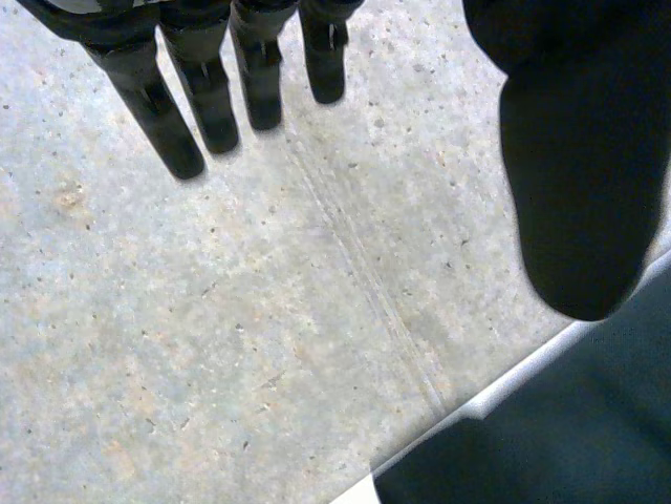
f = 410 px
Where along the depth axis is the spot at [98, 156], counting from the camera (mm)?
434mm
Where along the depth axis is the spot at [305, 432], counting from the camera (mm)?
446mm
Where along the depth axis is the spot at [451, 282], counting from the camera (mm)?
517mm
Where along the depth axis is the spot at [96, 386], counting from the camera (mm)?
401mm
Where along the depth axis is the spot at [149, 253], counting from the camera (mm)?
432mm
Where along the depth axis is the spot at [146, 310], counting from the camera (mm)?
423mm
